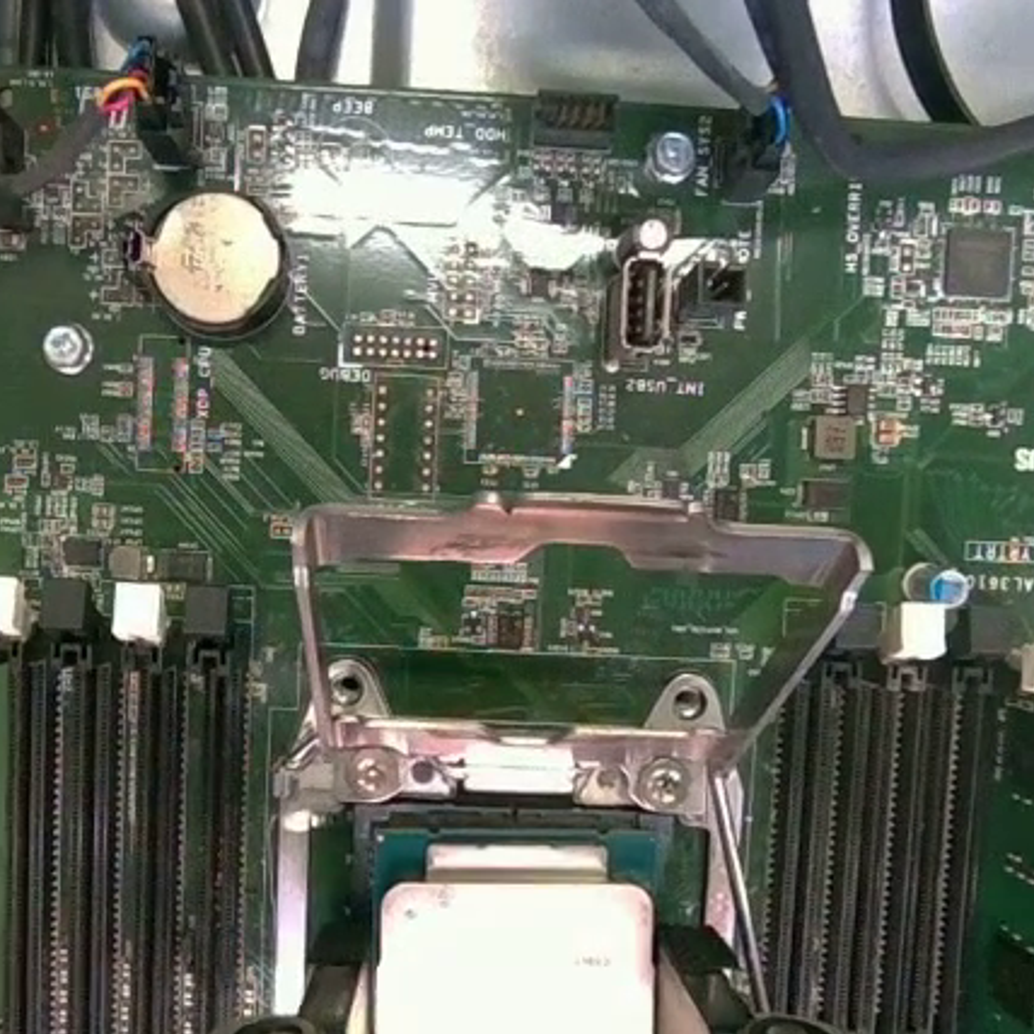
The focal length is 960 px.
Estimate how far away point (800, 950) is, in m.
0.160
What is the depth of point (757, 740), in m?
0.159
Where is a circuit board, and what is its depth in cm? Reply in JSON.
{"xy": [926, 368], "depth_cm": 15.8}
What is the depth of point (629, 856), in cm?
15.4
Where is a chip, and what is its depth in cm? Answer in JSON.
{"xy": [979, 254], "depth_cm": 15.7}
